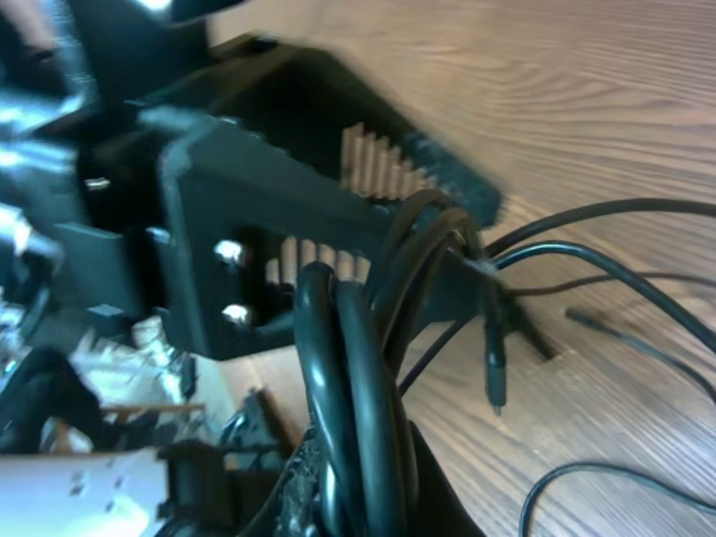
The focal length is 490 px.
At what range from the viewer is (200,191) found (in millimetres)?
99

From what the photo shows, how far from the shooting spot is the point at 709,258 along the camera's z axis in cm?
31.2

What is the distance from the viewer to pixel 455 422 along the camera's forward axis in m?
0.417

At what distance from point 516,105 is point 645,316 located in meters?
0.245

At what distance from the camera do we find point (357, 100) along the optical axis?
6.00 inches

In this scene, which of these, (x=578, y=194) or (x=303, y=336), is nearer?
(x=303, y=336)

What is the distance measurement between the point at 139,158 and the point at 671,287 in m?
0.342

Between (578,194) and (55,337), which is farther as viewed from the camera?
(55,337)

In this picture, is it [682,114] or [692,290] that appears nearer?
[692,290]

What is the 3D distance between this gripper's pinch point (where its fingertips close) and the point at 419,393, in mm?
374

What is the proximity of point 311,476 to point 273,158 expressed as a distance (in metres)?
0.068

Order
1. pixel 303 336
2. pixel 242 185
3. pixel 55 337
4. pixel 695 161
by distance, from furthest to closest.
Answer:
pixel 55 337 > pixel 695 161 > pixel 242 185 > pixel 303 336

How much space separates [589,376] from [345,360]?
0.328m

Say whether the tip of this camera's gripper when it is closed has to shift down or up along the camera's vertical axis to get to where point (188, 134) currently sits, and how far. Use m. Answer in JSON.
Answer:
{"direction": "up", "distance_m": 0.064}

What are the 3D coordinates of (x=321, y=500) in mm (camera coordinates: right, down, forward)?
(-5, 31, 65)

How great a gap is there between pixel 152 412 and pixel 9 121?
231.5 centimetres

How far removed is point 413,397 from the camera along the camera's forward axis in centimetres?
45.8

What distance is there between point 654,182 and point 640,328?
0.112 metres

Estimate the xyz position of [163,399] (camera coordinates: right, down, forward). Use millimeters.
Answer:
(-1021, 687, 2601)

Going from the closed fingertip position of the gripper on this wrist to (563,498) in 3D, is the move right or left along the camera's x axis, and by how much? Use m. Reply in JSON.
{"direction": "right", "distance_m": 0.141}

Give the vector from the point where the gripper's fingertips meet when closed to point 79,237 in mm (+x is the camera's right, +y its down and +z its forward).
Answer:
(-67, -41, 16)

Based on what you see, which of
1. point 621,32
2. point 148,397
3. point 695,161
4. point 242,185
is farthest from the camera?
point 148,397

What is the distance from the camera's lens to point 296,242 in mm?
112

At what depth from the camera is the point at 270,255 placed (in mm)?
120

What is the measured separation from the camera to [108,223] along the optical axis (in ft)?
0.367

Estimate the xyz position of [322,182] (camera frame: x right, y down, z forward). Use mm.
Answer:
(-8, -19, 110)

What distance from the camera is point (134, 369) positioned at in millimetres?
2909
